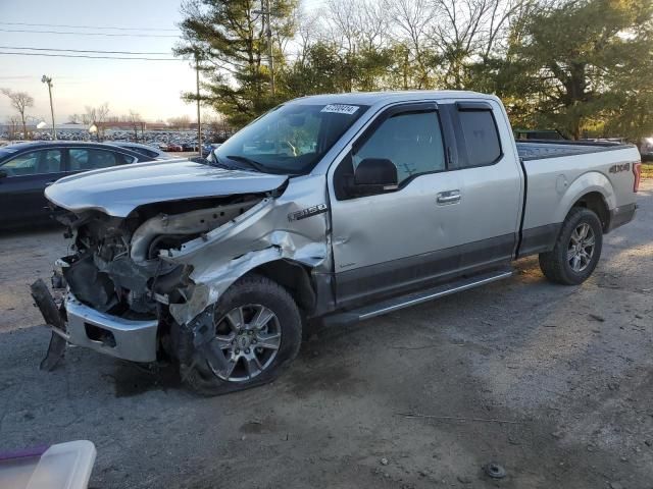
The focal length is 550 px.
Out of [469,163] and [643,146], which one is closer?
[469,163]

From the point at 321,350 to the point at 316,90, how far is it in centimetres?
1720

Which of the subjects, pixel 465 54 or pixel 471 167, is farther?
pixel 465 54

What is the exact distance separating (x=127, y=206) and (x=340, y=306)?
169cm

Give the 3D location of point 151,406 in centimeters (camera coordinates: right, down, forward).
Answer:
(-113, 105, 354)

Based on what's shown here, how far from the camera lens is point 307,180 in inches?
149

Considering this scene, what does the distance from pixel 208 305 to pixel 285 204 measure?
2.75 ft

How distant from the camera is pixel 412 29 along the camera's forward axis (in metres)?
34.2

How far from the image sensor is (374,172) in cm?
387

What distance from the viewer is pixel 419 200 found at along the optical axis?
4320mm

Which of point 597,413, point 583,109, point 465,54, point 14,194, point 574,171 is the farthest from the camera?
point 465,54

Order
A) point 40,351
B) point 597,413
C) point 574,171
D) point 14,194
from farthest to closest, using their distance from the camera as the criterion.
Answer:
point 14,194 → point 574,171 → point 40,351 → point 597,413

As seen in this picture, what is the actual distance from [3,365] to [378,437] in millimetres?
2855

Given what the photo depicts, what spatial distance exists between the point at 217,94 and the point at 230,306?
1078 inches

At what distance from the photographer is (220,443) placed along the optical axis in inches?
124

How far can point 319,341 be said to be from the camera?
4.59 meters

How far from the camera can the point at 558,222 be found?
5.61 metres

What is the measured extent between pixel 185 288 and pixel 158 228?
42 centimetres

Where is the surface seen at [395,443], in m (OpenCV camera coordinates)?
(0.39, 1.14, 3.13)

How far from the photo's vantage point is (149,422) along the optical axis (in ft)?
11.0

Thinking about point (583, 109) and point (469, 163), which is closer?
point (469, 163)

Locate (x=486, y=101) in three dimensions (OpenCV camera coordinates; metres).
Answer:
(1.46, -1.31, 5.04)

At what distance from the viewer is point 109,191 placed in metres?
3.32
